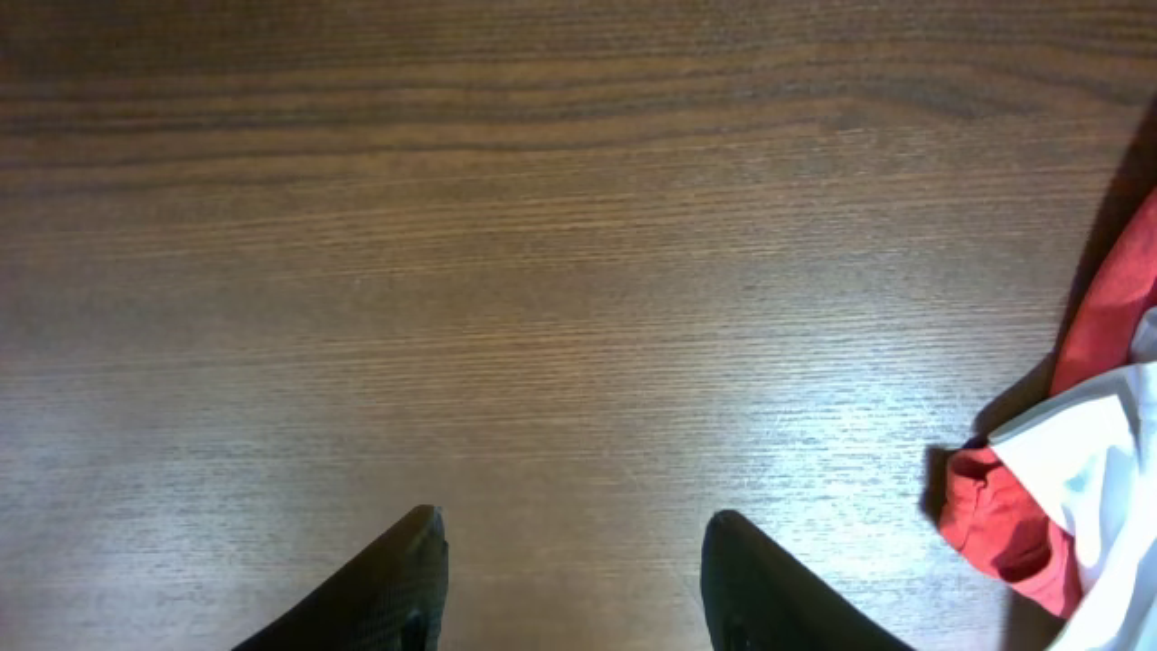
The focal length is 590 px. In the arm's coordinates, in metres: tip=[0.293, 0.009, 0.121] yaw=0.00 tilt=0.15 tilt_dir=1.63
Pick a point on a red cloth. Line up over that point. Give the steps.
Red cloth: pixel (998, 527)
Where the gripper would land: (578, 321)
Error right in the picture: about 0.167 m
Error up in the picture: about -0.080 m
Picture right, in the arm's axes = (cos(yaw), sin(yaw)) = (cos(0.00), sin(0.00)) = (1.000, 0.000)
Picture up, in the arm's axes = (-sin(yaw), cos(yaw)) = (0.000, 1.000)
Move = error right * picture right + error up * picture up = 0.167 * (1.000, 0.000) + (-0.080) * (0.000, 1.000) = (0.167, -0.080) m
Goal = tip + move = (0.293, 0.009) + (0.167, -0.080) = (0.460, -0.071) m
Length of the move = sqrt(0.167^2 + (-0.080)^2) = 0.185 m
Lined up before moving (within 0.02 m)? 0.185 >= 0.02, so no
